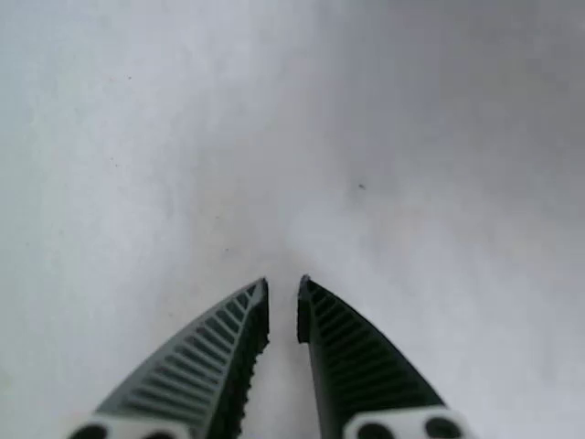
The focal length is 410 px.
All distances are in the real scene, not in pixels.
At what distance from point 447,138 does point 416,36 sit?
0.114 ft

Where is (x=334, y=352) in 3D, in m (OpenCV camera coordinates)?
(0.010, 0.031, 0.097)

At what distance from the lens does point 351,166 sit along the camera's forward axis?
0.447 feet

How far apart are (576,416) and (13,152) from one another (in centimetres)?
26.6

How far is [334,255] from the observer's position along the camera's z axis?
0.137 metres

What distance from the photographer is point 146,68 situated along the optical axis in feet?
0.595

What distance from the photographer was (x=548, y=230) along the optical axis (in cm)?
11.0

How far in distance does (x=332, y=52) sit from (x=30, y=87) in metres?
0.170

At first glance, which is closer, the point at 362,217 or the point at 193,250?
the point at 362,217

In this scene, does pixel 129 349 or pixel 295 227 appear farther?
pixel 129 349

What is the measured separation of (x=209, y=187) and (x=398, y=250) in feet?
0.253

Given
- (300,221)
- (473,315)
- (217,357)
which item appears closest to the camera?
(217,357)

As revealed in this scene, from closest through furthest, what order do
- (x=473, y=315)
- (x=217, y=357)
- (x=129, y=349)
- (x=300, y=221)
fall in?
(x=217, y=357), (x=473, y=315), (x=300, y=221), (x=129, y=349)

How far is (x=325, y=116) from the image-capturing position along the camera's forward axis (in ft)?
0.465

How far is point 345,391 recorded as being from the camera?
8.6cm

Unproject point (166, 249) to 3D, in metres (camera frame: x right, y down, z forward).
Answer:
(-0.051, 0.011, 0.169)

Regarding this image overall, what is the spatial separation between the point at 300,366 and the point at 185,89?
4.63 inches

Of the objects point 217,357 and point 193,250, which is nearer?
point 217,357

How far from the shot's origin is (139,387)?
86 mm

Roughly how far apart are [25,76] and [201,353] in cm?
20.6

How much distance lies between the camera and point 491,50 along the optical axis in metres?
0.120

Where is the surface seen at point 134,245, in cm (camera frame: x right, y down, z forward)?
(-6.8, 1.0, 17.7)

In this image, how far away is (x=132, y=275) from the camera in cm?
17.7
